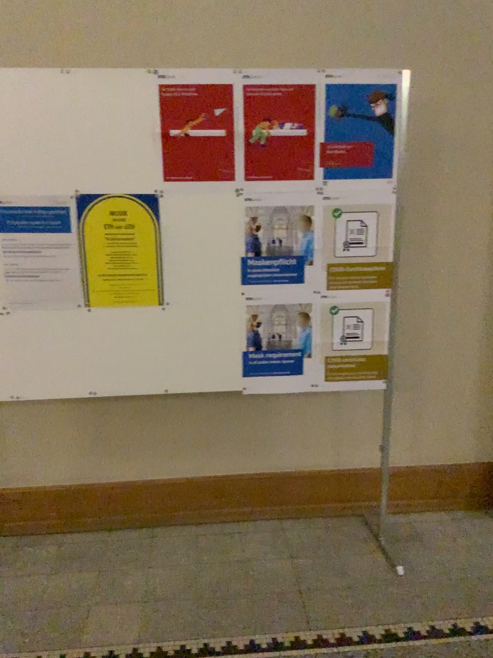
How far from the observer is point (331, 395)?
2.49m

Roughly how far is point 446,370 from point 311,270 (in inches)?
36.5

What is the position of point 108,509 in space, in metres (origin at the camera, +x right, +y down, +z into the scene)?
(-0.64, 0.87, 2.52)

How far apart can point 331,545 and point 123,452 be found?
1.02m

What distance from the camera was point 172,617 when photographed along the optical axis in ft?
6.49

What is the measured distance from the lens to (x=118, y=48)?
6.97ft

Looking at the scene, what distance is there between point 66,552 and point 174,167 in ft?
5.52

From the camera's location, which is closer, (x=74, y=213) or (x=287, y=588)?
(x=74, y=213)

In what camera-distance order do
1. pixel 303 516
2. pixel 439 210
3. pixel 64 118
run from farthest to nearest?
1. pixel 303 516
2. pixel 439 210
3. pixel 64 118

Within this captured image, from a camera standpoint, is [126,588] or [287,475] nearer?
[126,588]

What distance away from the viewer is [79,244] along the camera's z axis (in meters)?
2.01

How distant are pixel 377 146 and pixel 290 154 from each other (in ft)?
1.09

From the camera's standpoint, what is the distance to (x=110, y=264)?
204 cm

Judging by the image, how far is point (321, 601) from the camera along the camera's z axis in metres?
2.05

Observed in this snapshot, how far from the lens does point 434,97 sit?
2.27m

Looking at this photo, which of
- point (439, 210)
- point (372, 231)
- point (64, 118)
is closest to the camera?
point (64, 118)

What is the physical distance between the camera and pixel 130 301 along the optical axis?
6.80 ft

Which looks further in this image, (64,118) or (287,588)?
(287,588)

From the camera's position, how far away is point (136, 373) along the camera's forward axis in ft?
7.05

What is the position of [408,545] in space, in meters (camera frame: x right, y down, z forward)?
(0.71, 0.97, 2.37)

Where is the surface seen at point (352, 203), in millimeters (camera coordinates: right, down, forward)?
(404, -450, 2061)

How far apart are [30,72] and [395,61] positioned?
1.41m

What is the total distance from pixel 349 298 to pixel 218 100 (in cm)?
89
